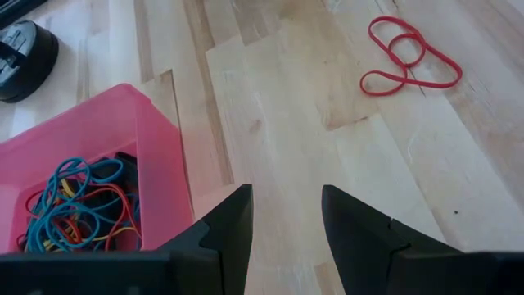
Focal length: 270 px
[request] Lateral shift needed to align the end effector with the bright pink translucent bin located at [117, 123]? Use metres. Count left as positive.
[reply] +0.152
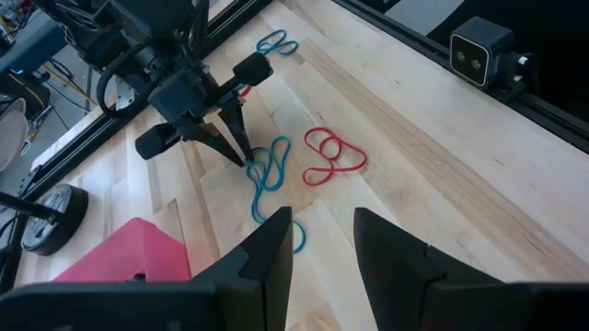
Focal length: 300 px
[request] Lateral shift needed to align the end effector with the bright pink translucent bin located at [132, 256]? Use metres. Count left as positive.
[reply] +0.214
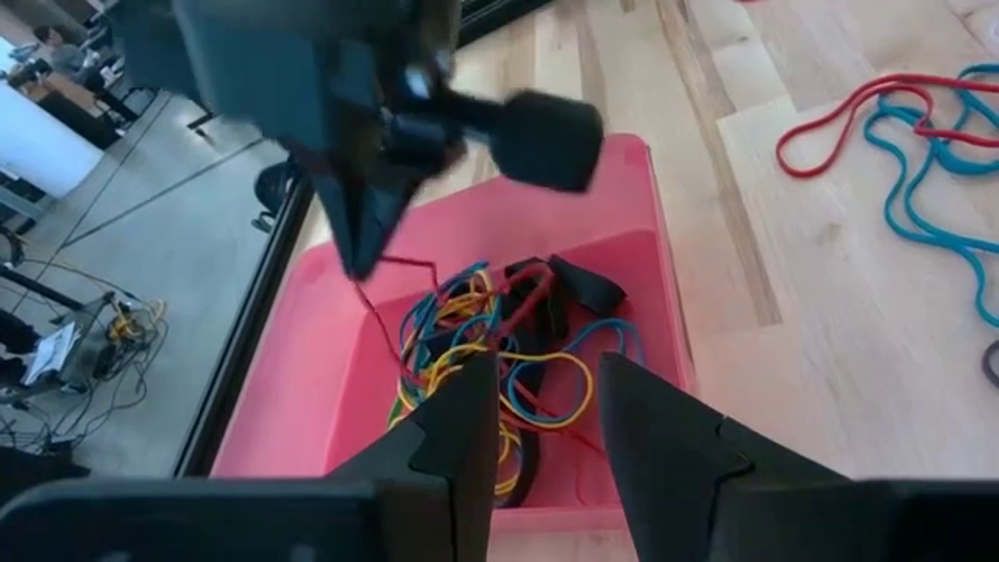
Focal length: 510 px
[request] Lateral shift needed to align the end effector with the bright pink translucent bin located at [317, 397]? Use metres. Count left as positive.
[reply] +0.137
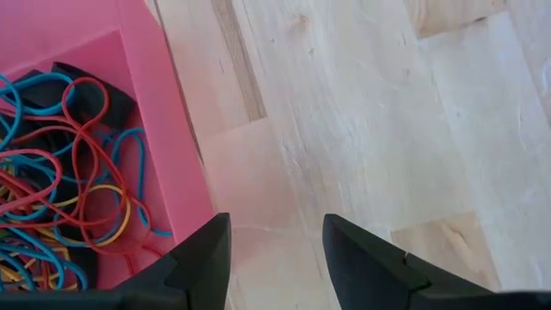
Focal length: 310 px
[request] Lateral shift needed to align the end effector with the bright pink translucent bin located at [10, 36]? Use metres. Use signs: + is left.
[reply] +0.166
